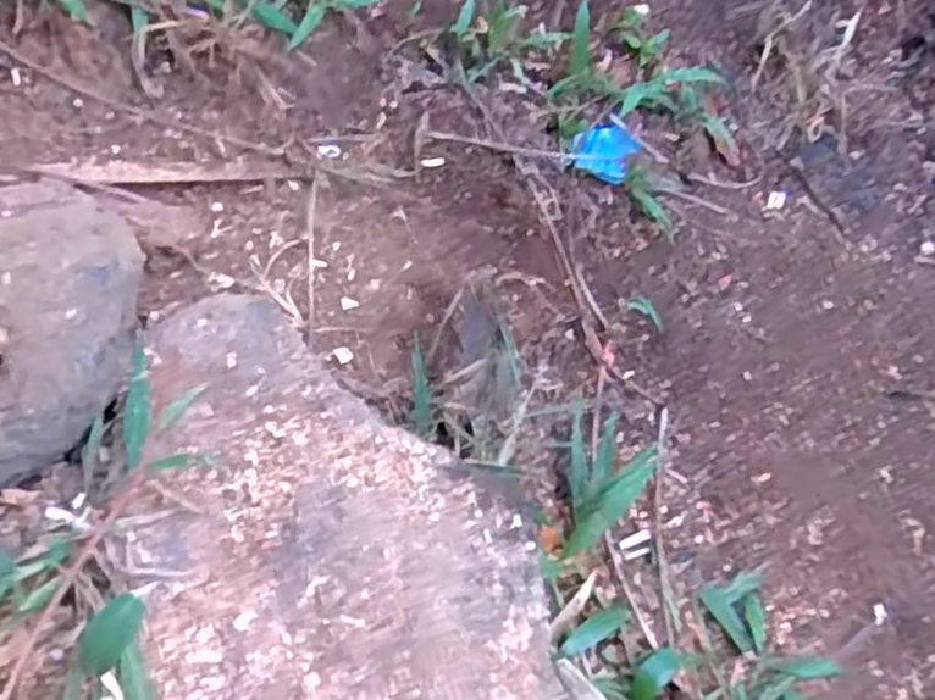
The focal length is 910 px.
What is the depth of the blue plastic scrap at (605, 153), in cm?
94.2
